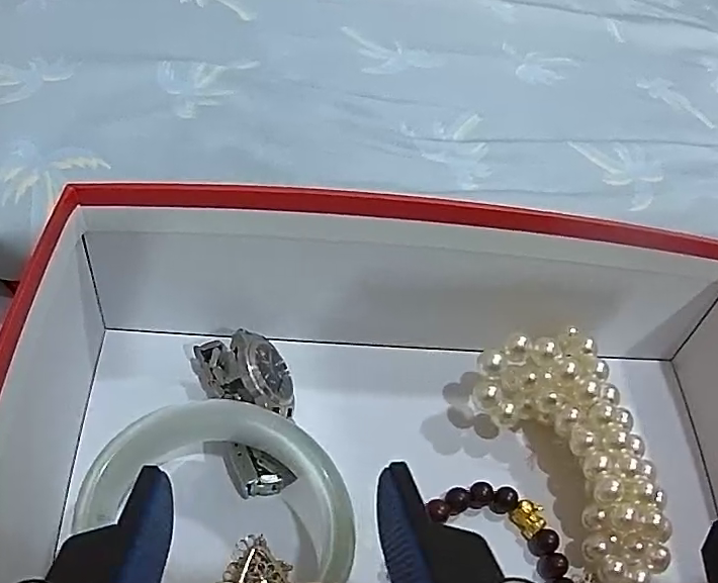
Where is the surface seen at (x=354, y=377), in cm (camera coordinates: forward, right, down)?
(20.6, -0.1, 2.8)

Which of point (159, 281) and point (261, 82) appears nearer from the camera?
point (159, 281)

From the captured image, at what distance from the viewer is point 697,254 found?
0.191 m

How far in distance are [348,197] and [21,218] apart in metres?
0.109

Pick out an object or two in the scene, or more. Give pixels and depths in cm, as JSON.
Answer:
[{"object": "pearls", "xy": [595, 450], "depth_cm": 17.7}, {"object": "box", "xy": [29, 368], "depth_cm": 13.5}, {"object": "quilt", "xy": [321, 15], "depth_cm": 30.5}]

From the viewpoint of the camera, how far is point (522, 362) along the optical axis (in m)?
0.188

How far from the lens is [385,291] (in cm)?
19.5

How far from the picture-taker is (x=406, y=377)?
20.9 cm

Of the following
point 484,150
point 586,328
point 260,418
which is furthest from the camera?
point 484,150

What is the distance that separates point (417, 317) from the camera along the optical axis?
0.204 meters

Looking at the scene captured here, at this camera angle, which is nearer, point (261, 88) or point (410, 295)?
point (410, 295)

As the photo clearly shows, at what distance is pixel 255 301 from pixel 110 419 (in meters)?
0.059

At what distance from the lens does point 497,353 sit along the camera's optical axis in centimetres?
18.8

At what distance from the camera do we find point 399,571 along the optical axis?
0.099m

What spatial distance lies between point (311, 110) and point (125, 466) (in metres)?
0.159

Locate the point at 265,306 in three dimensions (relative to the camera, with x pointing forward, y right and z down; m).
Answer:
(0.196, -0.030, 0.005)

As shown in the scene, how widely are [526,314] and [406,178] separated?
6.6 centimetres

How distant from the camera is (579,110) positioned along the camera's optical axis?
287 mm
